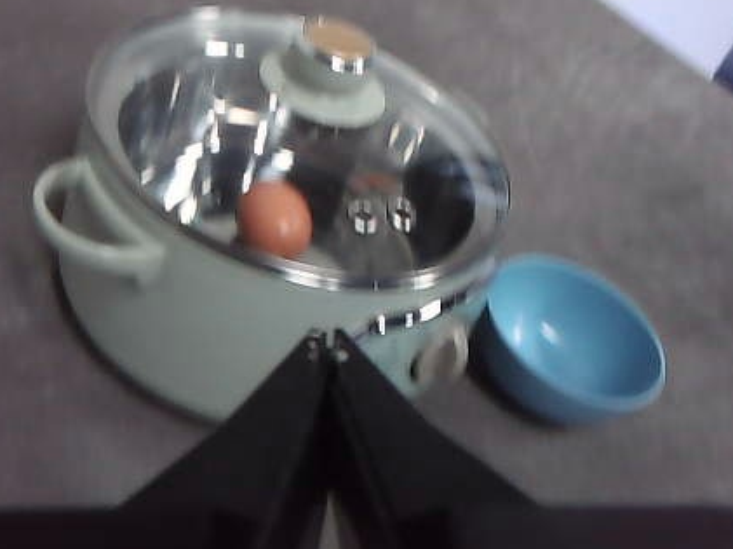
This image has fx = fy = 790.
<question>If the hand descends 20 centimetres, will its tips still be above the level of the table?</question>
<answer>Yes.</answer>
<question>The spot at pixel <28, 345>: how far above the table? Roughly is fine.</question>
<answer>0 centimetres.</answer>
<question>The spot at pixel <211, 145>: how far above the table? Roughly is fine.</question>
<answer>7 centimetres.</answer>
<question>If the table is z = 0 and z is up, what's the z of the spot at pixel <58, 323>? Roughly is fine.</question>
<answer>0 centimetres.</answer>
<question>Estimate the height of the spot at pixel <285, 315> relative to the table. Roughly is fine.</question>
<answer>11 centimetres.</answer>
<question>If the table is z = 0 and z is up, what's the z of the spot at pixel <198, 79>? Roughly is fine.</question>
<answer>11 centimetres.</answer>
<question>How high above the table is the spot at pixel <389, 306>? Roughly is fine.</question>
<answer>12 centimetres.</answer>
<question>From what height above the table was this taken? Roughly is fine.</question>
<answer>37 centimetres.</answer>
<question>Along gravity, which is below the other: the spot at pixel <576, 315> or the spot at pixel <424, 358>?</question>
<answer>The spot at pixel <576, 315>.</answer>
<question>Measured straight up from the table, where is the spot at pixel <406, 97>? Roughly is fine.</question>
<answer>13 centimetres.</answer>
